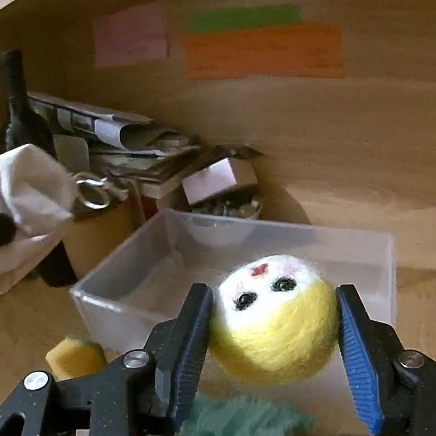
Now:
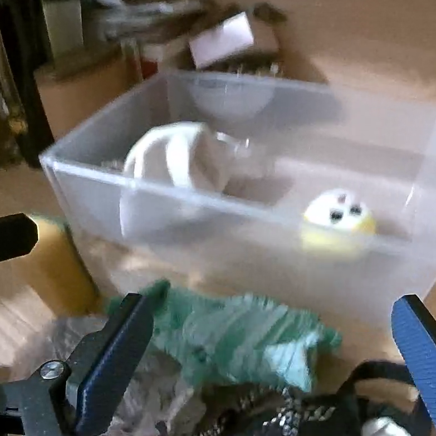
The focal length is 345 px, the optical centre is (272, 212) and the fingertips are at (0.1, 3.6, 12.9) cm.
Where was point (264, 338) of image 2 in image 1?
[256, 425]
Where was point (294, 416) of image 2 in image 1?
out of view
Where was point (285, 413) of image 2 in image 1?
out of view
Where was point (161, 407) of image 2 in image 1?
out of view
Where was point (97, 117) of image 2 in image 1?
[112, 256]
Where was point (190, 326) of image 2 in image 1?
[202, 419]
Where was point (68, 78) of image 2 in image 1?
[83, 217]
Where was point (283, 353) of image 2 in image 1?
[269, 433]
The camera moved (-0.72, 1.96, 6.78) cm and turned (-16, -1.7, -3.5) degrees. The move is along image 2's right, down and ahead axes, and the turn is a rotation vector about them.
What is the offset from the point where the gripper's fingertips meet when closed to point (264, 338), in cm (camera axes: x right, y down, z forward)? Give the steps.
In image 1: (256, 425)
Lens distortion: too large to triangulate
Depth by eye: about 13.4 cm
Right of the camera: about -0.3 cm
Down from the camera: about 5.1 cm
Offset = (right, down, depth) - fingertips = (-0.3, 5.1, 13.4) - (0.1, 3.6, 12.9) = (-0.4, 1.5, 0.5) cm
Between the fingers? maybe
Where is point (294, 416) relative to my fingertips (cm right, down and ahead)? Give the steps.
In image 1: out of view, so can't triangulate
Depth by eye: about 12.5 cm
Right of the camera: about 0.9 cm
Down from the camera: about 8.5 cm
Offset = (right, down, depth) - fingertips = (0.9, 8.5, 12.5) - (0.1, 3.6, 12.9) = (0.8, 4.9, -0.4) cm
Between the fingers? no
